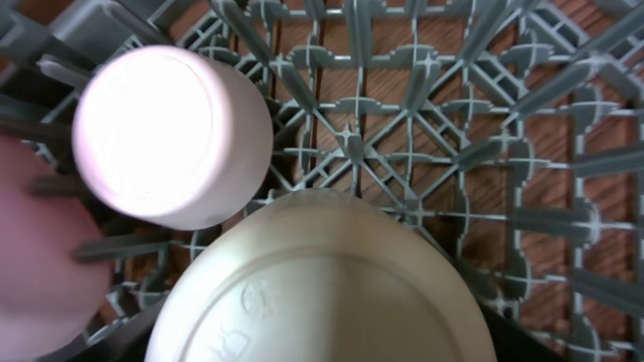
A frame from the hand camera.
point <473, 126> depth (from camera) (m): 0.24
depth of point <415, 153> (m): 0.23
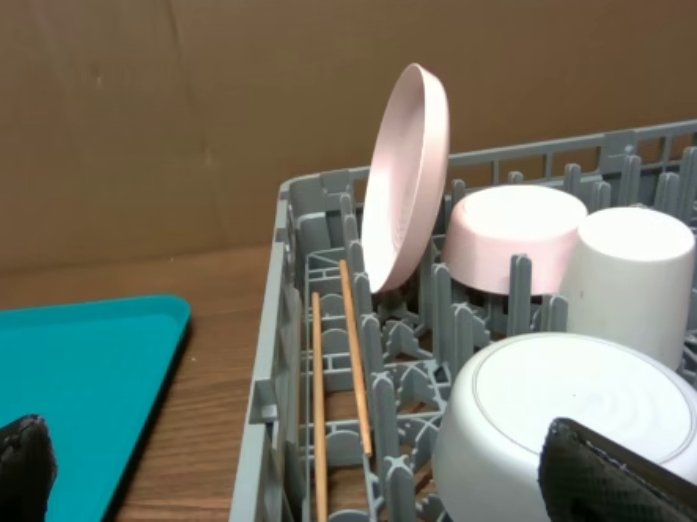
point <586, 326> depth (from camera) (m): 0.31
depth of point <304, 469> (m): 0.30
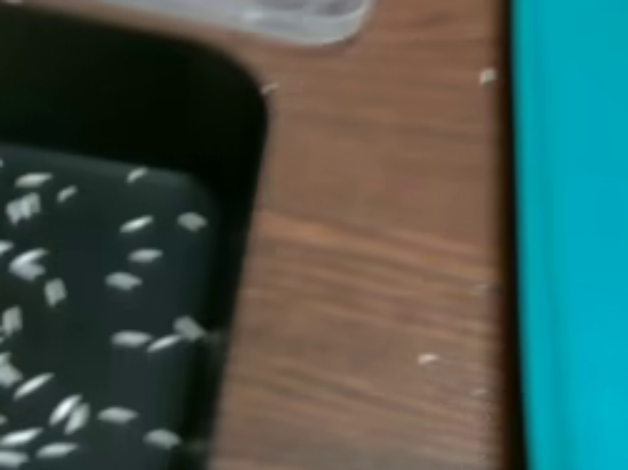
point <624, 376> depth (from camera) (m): 0.21
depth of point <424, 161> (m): 0.26
